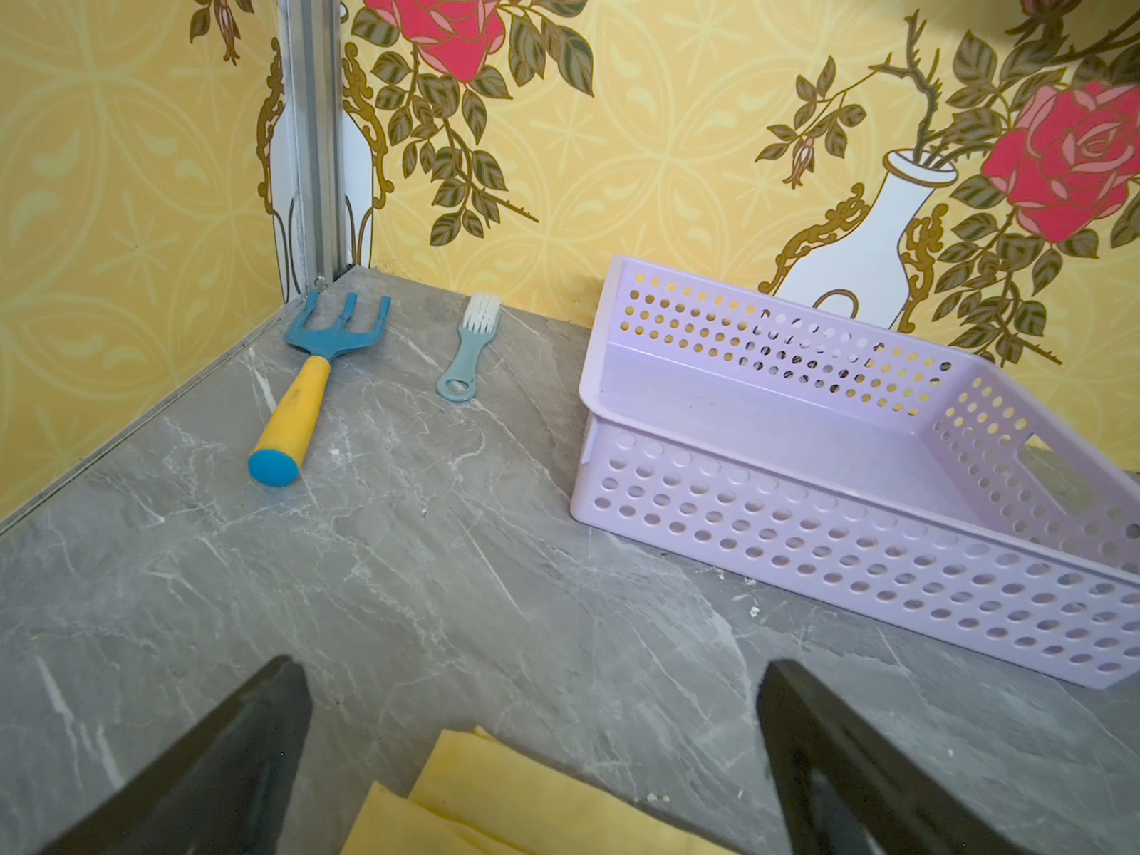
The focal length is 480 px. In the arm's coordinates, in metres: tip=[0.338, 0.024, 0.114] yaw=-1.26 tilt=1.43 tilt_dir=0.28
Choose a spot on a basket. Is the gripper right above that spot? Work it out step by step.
Basket: at (875, 561)
Going straight down, the gripper lands: below the image
Offset right in the image ≈ 0.203 m
Offset up in the image ≈ 0.114 m
Image right, in the arm's axes = (cos(yaw), sin(yaw)) = (cos(-1.26), sin(-1.26)) = (0.306, -0.952)
Image up, in the arm's axes = (-sin(yaw), cos(yaw)) = (0.952, 0.306)
Move = offset right × image right + offset up × image up = 0.203 × (0.306, -0.952) + 0.114 × (0.952, 0.306) = (0.171, -0.158) m
New position = tip + move = (0.338, 0.024) + (0.171, -0.158) = (0.509, -0.134) m
Length of the move = √(0.171² + (-0.158)²) = 0.233 m
Lined up (within 0.02 m)? 0.233 ≥ 0.02, so no
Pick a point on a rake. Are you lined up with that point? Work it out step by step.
Rake: at (301, 391)
Going straight down, the gripper lands: below the image
Offset right in the image ≈ -0.127 m
Offset up in the image ≈ 0.209 m
Image right, in the arm's axes = (cos(yaw), sin(yaw)) = (cos(-1.26), sin(-1.26)) = (0.306, -0.952)
Image up, in the arm's axes = (-sin(yaw), cos(yaw)) = (0.952, 0.306)
Move = offset right × image right + offset up × image up = -0.127 × (0.306, -0.952) + 0.209 × (0.952, 0.306) = (0.160, 0.185) m
New position = tip + move = (0.338, 0.024) + (0.160, 0.185) = (0.498, 0.209) m
Length of the move = √(0.160² + 0.185²) = 0.245 m
Lined up (within 0.02 m)? 0.245 ≥ 0.02, so no
